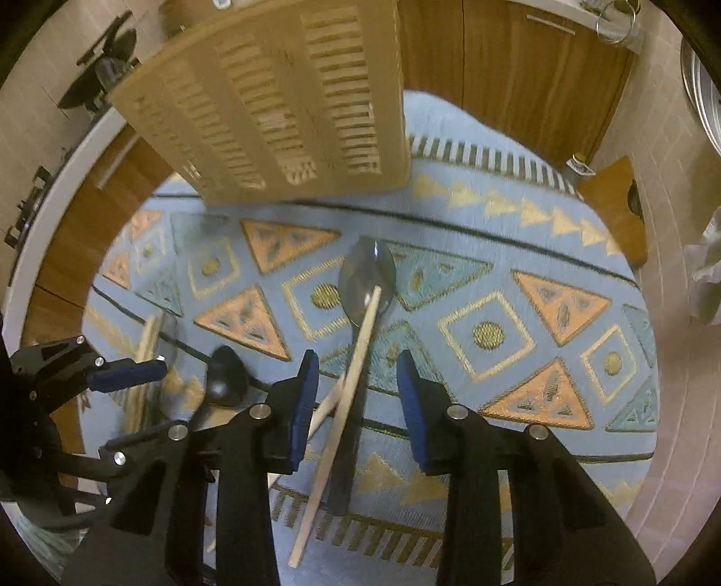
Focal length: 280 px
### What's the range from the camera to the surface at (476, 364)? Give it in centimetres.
around 14.8 cm

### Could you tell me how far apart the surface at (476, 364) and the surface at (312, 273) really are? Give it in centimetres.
around 11.9 cm

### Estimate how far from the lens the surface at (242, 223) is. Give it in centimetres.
around 20.9 cm

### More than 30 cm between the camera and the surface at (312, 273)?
no

